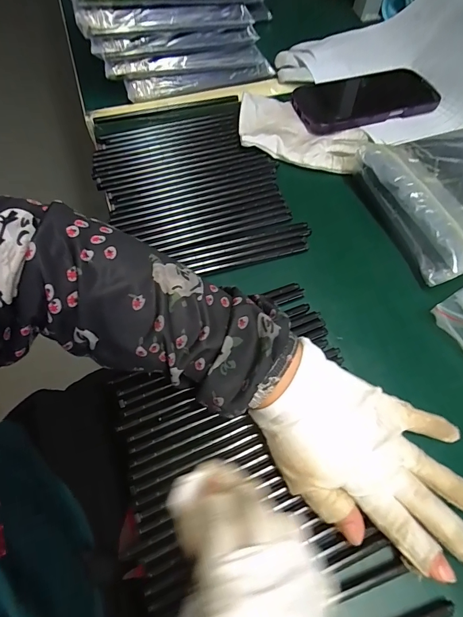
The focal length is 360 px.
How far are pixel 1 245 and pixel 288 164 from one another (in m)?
0.316

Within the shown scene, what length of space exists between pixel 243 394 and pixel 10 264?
0.465ft

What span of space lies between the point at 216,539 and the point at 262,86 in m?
0.503

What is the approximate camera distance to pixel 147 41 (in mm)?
405

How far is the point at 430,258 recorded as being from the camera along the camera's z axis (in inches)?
12.58

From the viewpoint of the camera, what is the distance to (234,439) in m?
0.259

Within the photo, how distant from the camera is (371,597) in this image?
22.1cm

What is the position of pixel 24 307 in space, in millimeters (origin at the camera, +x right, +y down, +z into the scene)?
(-109, -1, 191)

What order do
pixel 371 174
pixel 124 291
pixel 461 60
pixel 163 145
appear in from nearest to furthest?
pixel 124 291 → pixel 371 174 → pixel 163 145 → pixel 461 60

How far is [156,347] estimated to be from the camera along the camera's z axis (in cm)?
21.0

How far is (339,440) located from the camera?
22.7 centimetres

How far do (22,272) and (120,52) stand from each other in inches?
13.60

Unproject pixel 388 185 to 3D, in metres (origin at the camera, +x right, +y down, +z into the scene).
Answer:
(0.146, -0.114, 0.336)

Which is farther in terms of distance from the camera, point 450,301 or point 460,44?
point 460,44

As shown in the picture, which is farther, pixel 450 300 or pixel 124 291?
pixel 450 300

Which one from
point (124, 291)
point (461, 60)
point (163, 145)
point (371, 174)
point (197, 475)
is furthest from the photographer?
point (461, 60)

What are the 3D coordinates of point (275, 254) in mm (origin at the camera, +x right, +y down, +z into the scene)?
(42, -51, 342)

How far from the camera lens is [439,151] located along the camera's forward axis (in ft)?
1.169

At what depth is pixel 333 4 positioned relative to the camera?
0.622m

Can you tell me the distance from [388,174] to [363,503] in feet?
0.915

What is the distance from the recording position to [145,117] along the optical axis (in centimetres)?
43.6

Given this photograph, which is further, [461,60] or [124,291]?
[461,60]

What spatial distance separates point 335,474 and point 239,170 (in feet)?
1.007
